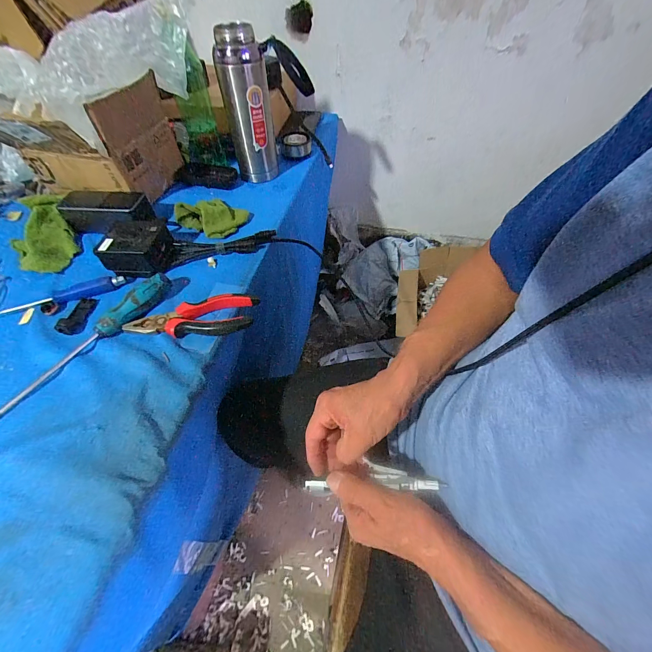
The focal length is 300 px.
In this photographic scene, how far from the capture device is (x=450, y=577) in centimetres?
24.7

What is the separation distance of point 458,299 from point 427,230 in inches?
29.36

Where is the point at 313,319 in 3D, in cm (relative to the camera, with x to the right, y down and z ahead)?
(-4.2, -2.1, 102.7)

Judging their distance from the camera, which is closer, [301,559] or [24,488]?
[24,488]

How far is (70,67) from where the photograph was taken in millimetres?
466

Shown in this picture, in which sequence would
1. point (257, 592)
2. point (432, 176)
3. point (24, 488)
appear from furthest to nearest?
point (432, 176) > point (257, 592) > point (24, 488)

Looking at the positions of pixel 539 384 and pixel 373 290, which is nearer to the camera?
pixel 539 384

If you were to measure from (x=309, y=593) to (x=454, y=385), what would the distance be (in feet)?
2.34

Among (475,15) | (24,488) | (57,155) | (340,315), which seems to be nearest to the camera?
(24,488)

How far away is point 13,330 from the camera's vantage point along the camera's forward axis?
39.7cm

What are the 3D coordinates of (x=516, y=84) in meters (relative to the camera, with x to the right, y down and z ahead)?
(0.429, -0.543, 0.685)

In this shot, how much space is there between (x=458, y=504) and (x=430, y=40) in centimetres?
85.6

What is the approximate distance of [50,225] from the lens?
0.50m

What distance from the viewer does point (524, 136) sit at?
0.76 metres

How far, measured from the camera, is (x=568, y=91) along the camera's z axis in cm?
66.9

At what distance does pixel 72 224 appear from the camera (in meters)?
0.50

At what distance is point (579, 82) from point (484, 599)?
94.7cm

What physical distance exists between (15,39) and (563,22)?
3.399 feet

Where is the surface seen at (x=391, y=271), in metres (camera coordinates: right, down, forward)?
(0.229, -0.190, 1.070)

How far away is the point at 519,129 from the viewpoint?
0.76m

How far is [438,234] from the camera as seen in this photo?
3.312 feet

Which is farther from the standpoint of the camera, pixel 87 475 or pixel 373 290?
pixel 373 290

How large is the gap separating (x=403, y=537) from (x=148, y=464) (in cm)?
24.7
